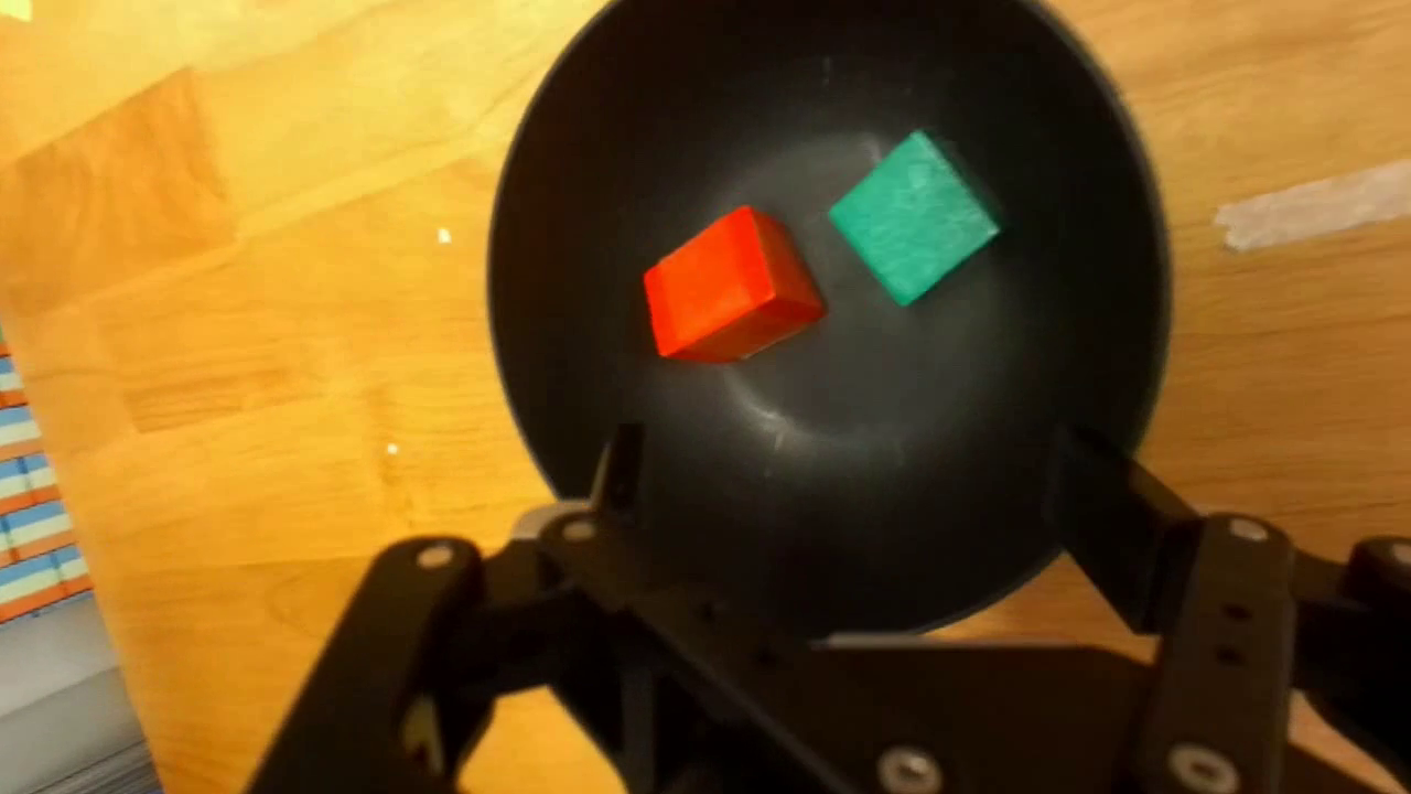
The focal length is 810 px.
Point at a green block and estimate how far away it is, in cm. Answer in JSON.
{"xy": [916, 217], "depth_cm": 22.1}
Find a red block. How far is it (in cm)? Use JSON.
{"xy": [729, 289], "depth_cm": 22.8}
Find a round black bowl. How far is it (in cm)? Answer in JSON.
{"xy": [872, 379], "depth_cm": 25.4}
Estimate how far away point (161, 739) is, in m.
0.514
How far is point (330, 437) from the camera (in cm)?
37.9
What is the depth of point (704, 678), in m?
0.082
